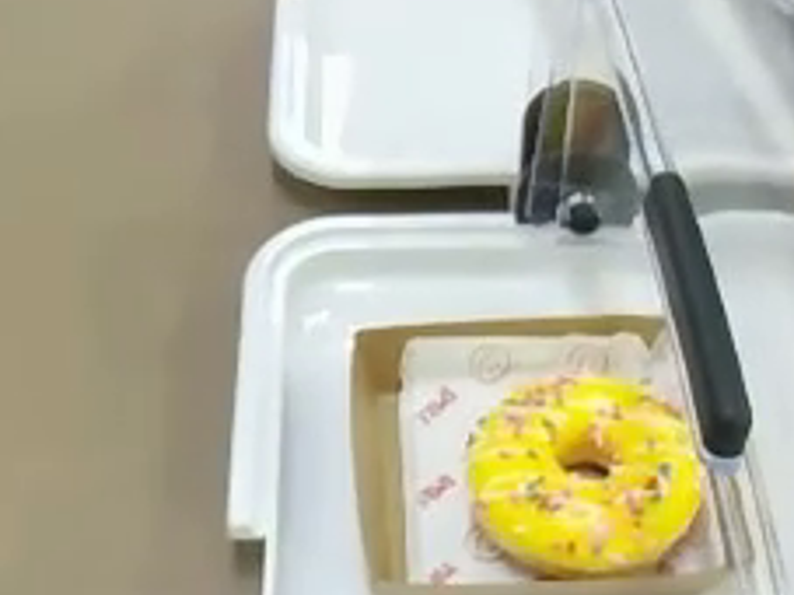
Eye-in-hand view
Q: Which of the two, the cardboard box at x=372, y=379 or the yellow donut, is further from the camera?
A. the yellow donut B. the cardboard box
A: B
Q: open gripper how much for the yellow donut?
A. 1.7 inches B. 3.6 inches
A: B
